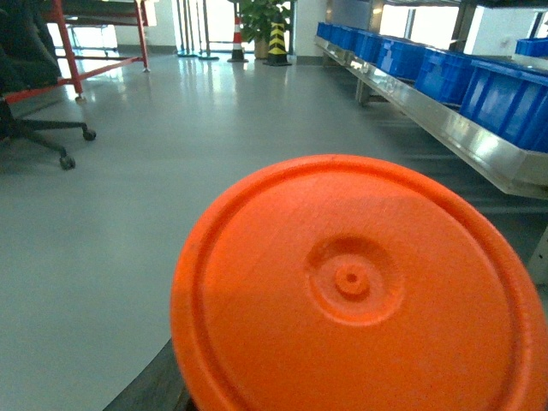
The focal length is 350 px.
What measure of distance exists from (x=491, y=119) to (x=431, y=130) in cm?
25.9

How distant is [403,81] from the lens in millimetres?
1555

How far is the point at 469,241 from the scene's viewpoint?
7.0 centimetres

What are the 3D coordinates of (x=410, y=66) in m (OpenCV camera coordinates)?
(0.598, -0.677, 1.576)

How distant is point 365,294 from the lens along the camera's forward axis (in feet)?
0.230

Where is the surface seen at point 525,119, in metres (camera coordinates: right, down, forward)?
(0.593, -0.228, 0.827)

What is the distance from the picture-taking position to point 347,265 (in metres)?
0.073

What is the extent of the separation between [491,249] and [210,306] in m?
0.058

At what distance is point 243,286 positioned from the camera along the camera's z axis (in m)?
0.072

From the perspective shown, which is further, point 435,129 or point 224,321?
point 435,129

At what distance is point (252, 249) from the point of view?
0.074 m

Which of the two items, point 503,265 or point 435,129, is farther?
point 435,129

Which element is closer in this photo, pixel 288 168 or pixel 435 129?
pixel 288 168

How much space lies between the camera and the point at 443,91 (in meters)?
1.261

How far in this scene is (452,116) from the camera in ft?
3.540

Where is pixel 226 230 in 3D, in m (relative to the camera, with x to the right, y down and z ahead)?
(-0.012, 0.004, 0.074)

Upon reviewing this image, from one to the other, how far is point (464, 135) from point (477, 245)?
1.095 metres

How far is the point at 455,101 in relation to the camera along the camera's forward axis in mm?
1234

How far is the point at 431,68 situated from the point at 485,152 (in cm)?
59.7

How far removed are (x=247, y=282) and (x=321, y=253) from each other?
0.055 ft

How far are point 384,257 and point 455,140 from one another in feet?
3.743
